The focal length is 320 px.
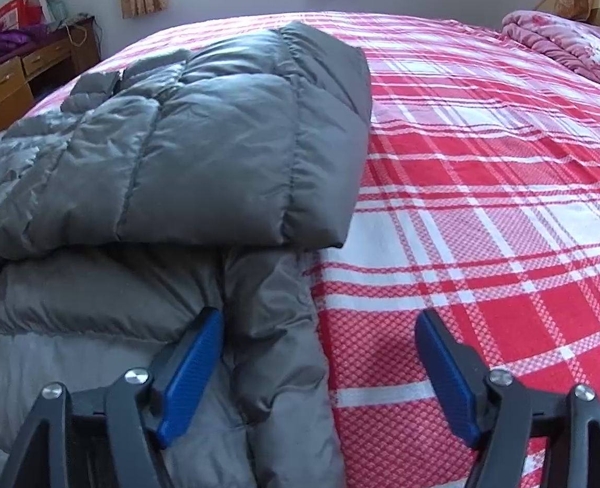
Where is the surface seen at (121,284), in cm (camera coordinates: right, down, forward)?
(-7.4, 1.7, 11.7)

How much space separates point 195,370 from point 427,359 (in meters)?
0.072

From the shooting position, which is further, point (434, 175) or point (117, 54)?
point (117, 54)

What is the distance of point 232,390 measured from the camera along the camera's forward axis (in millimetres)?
98

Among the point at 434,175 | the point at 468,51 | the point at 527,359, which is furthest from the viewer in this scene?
the point at 468,51

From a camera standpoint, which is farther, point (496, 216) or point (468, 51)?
point (468, 51)

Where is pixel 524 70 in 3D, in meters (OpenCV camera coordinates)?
(0.444, -0.343, 0.448)

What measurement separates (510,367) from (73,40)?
7.916 ft

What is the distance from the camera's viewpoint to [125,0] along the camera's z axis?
1395mm

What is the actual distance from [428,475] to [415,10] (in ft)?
7.461

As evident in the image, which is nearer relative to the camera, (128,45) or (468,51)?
(468,51)

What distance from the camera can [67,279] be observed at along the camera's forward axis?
11.5 centimetres

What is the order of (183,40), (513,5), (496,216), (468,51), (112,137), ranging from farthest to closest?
(513,5)
(183,40)
(468,51)
(496,216)
(112,137)

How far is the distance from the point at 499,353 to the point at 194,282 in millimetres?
126

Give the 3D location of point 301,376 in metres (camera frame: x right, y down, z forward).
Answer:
(0.000, 0.043, 0.097)

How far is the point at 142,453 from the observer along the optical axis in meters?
0.048

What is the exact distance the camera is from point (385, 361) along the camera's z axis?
111 millimetres

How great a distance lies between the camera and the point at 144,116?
127 mm

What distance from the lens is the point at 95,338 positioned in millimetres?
105

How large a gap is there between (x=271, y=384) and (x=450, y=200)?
148 millimetres

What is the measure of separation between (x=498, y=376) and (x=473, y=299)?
0.217 feet

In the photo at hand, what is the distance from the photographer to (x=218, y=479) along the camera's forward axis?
7.4 cm

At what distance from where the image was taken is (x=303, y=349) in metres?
0.102
